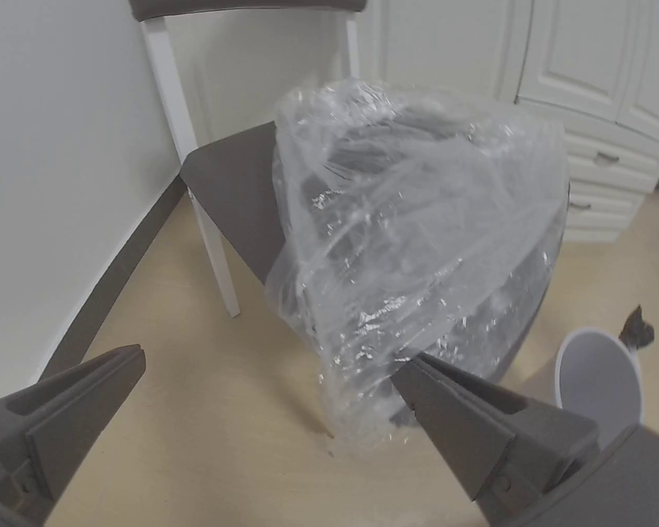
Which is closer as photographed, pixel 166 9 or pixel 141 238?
pixel 166 9

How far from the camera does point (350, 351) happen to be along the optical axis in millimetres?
104

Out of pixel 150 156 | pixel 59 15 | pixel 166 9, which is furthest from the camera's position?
pixel 150 156

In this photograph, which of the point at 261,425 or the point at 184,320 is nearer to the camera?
the point at 261,425

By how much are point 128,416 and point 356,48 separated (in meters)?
0.861

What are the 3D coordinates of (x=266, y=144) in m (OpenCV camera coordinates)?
(-0.070, -0.140, 0.291)

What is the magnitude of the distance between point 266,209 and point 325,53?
17.61 inches

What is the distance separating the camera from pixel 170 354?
0.537 meters

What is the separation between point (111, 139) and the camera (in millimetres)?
496

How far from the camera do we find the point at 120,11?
37.6cm

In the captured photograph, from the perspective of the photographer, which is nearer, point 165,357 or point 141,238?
point 165,357

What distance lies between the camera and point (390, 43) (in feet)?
1.438

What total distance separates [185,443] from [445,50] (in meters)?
0.935

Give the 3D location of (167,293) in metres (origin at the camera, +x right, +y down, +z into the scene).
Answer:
(-0.426, 0.094, 0.638)

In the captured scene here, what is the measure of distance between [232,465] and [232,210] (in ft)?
1.562

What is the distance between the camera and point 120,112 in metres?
0.503

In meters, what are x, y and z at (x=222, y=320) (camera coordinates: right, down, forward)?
(-0.250, 0.143, 0.614)

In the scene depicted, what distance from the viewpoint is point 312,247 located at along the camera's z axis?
0.133 m

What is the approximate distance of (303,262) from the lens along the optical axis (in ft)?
0.412

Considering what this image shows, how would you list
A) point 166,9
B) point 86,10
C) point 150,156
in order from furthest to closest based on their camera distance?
point 150,156 → point 86,10 → point 166,9

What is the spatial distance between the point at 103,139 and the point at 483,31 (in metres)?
0.917

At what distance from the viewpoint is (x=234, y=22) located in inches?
15.06

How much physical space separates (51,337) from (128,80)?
70.7 cm
